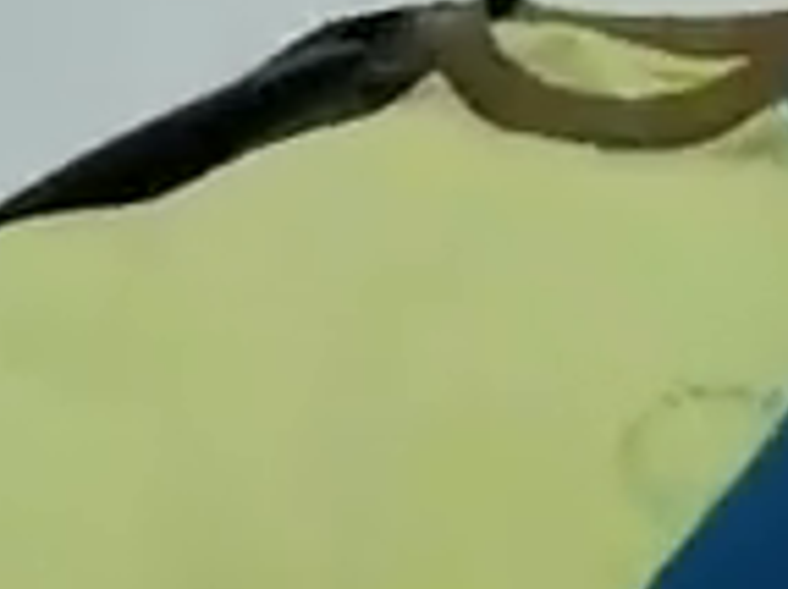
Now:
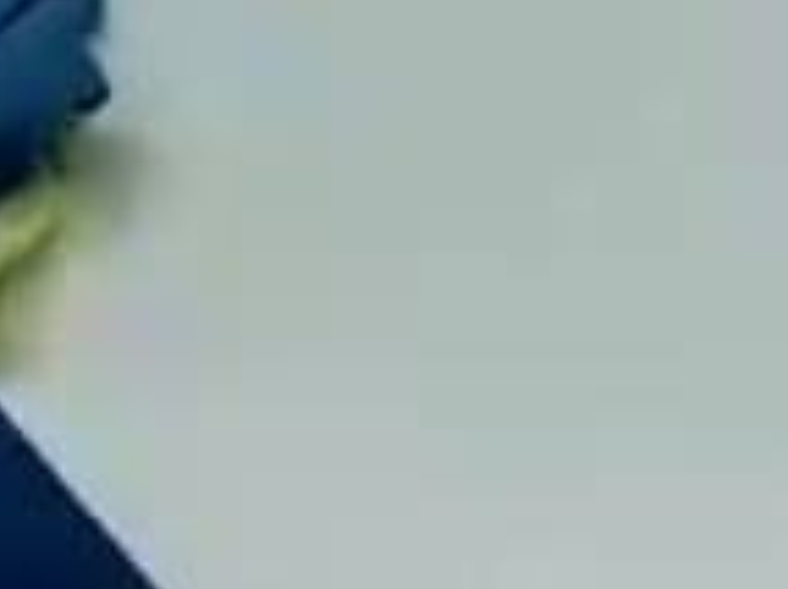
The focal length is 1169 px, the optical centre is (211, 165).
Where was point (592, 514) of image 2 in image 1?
out of view
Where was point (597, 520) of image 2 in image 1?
out of view
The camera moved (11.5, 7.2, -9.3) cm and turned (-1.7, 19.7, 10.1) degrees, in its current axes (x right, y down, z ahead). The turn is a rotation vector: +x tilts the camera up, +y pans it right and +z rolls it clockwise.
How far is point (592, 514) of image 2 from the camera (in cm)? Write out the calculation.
Same point in image 1: out of view, so can't triangulate
Estimated depth ≈ 14.3 cm
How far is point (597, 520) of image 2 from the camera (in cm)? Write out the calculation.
Same point in image 1: out of view, so can't triangulate
Estimated depth ≈ 14.3 cm
